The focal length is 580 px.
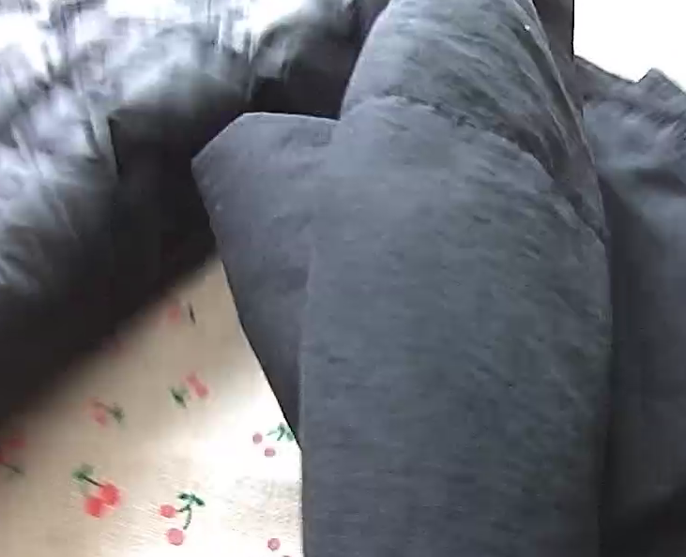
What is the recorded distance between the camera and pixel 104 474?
5.80 inches

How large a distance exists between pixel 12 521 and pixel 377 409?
0.126m

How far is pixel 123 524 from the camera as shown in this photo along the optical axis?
138 mm

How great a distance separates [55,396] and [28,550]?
4.8 centimetres

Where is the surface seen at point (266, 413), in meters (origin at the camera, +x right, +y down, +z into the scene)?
(-0.023, 0.038, 0.161)

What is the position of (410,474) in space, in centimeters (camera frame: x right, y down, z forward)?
(0.8, 2.4, 6.7)

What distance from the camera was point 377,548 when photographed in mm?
63

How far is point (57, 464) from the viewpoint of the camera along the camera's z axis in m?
0.146

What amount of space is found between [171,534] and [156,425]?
1.30 inches

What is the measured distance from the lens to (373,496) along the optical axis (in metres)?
0.067

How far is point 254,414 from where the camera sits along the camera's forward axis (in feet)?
0.531

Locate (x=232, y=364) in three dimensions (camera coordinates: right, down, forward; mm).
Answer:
(-34, 25, 174)

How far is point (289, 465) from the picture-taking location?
0.491 ft

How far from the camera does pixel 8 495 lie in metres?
0.137

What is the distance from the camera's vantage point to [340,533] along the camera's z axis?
6.6 centimetres
